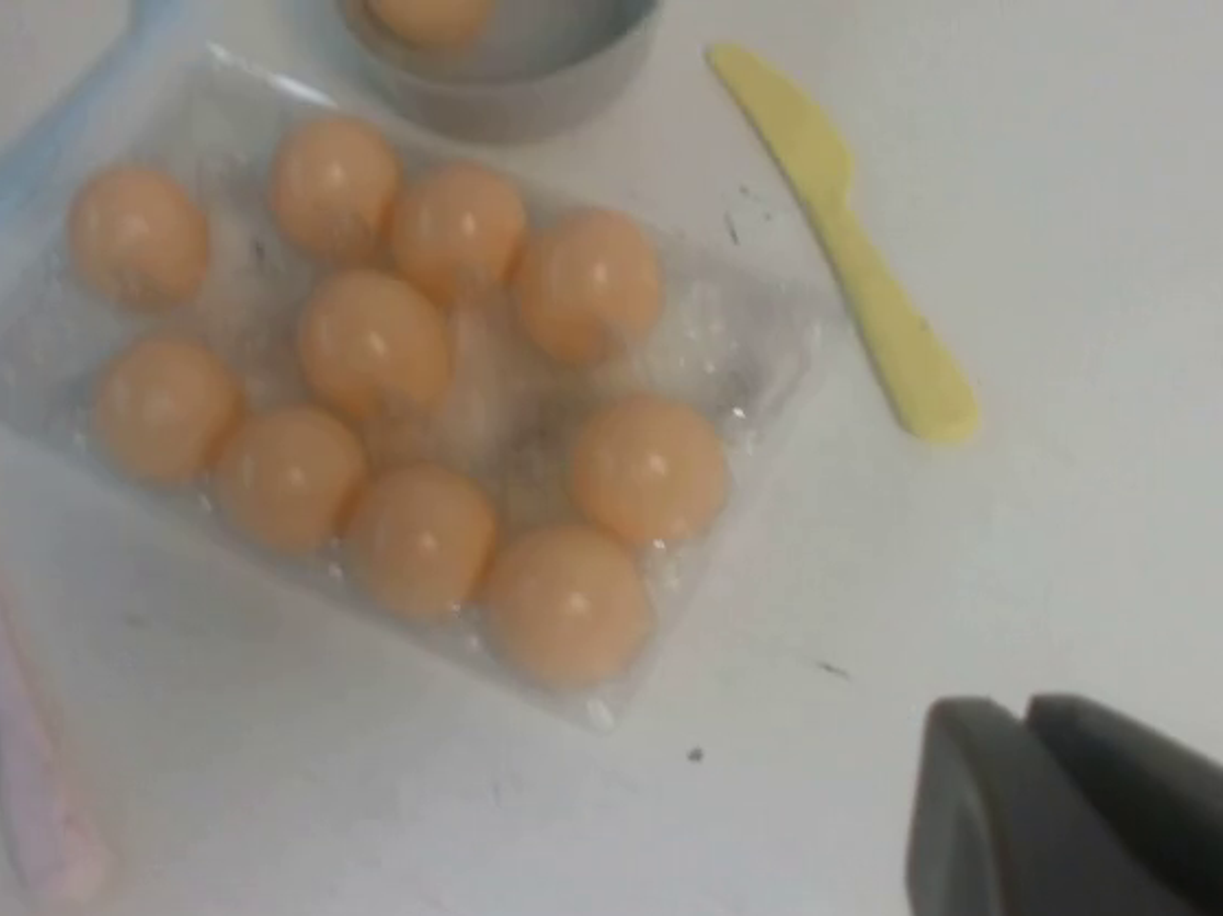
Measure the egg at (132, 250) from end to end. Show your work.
Physical size ≈ 4.3 cm
Opposite edges: (110, 296), (169, 178)
Size in pixels = √((169 - 110)² + (296 - 178)²) = 132 px
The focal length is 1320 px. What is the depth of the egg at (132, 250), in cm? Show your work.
Depth = focal length · physical size / size in pixels = 1320 · 4.3 / 132 = 43.0 cm
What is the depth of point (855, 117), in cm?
46.6
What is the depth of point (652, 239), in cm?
44.9
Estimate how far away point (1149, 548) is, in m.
0.393
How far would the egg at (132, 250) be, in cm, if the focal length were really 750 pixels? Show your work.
Depth = focal length · physical size / size in pixels = 750 · 4.3 / 132 = 24.4 cm
